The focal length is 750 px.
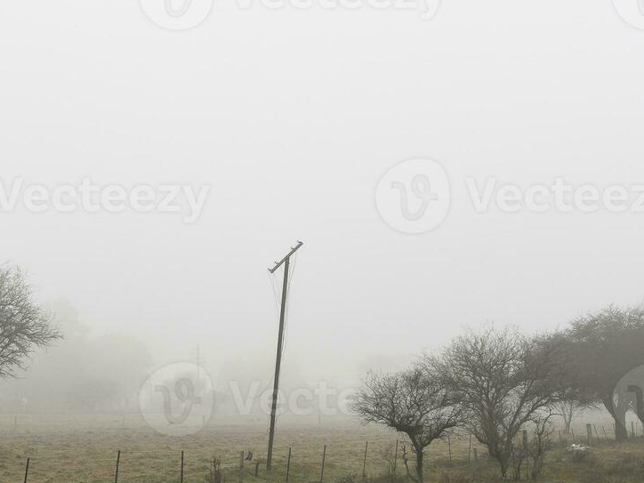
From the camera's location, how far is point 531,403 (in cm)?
3529

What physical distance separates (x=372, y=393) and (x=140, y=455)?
616 inches

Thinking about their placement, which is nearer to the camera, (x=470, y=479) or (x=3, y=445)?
(x=470, y=479)

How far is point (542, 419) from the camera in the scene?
35951 millimetres

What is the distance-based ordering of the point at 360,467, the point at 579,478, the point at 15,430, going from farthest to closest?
the point at 15,430
the point at 360,467
the point at 579,478

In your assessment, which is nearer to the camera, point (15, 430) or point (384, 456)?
point (384, 456)

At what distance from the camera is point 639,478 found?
31.3m

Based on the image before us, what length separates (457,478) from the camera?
32.3m

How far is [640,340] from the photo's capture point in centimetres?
5677

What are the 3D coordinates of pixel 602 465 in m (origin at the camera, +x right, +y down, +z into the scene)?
(12.63, 10.24, 36.25)

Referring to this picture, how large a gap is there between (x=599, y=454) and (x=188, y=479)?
80.7ft

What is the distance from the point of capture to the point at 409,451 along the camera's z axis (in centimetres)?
4856

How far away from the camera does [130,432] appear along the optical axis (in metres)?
64.8

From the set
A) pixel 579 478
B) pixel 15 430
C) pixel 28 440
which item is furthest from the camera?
pixel 15 430

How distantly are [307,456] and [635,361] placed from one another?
2686cm

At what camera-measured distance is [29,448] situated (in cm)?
4220

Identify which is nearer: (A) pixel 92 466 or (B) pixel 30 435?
(A) pixel 92 466

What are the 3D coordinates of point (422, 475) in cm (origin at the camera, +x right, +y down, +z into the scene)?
(405, 969, 3197)

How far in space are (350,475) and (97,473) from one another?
10.6m

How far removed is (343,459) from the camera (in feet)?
137

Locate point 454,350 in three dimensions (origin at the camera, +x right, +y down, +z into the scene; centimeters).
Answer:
(584, 493, 3481)

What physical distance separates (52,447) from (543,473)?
90.8 feet

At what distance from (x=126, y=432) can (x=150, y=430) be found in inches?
216
